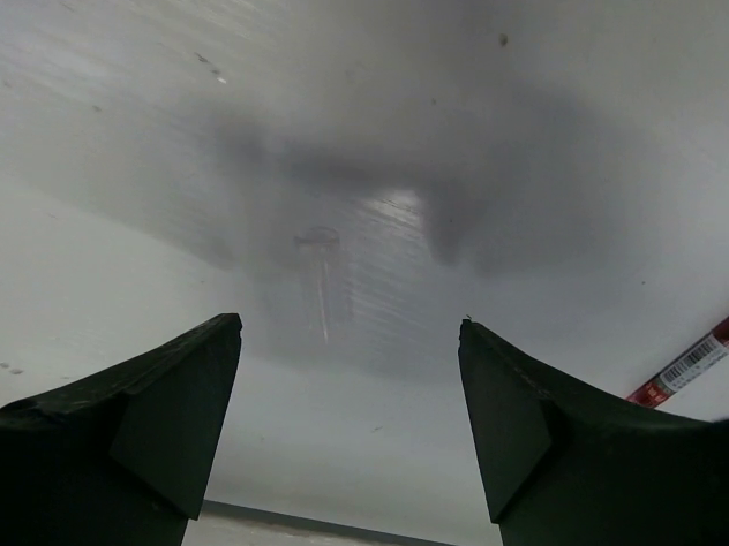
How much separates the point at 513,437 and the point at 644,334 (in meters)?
0.131

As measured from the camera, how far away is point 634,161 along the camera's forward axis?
5.50 inches

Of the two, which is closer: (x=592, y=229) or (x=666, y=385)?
(x=592, y=229)

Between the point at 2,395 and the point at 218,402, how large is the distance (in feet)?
0.462

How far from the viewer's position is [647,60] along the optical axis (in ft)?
0.399

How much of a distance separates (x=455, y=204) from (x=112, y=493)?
0.386 ft

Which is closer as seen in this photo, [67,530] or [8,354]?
[67,530]

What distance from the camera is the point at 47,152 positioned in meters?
0.131

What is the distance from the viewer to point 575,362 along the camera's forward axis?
19.8 cm

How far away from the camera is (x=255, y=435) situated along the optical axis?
8.86 inches

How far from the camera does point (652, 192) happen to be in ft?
0.481

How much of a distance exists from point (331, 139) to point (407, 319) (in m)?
0.078

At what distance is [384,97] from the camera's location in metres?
0.125

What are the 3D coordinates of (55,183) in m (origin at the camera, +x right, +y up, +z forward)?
(-0.094, 0.027, 0.137)

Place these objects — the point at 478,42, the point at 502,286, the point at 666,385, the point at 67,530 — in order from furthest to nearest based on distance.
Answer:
the point at 666,385
the point at 502,286
the point at 478,42
the point at 67,530

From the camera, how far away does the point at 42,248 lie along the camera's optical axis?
15.2 cm

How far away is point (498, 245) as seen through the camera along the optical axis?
0.518ft

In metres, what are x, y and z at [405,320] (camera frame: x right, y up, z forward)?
(0.016, -0.019, 0.179)

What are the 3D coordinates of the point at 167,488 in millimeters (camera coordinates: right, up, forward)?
(-42, -47, 96)

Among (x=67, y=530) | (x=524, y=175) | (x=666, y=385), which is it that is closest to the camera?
(x=67, y=530)

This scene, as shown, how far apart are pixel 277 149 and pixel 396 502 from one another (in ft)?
0.761

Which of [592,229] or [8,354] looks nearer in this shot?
[592,229]

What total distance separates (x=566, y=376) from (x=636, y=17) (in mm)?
93
